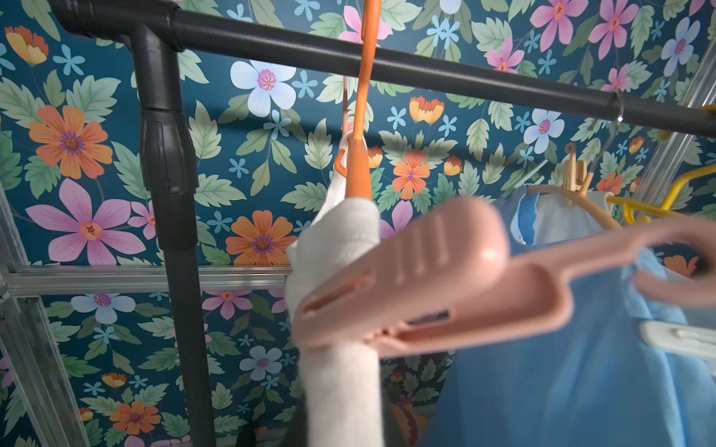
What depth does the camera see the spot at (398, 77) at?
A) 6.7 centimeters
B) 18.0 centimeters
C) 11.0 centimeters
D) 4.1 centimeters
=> B
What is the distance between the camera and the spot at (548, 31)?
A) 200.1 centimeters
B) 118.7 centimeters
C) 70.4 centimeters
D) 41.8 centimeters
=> D
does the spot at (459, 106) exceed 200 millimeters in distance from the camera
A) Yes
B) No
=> A
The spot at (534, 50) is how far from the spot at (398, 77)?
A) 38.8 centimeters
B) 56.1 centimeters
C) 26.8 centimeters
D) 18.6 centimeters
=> A
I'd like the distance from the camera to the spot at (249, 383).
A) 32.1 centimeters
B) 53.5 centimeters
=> B
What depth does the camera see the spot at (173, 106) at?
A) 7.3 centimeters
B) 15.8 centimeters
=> B
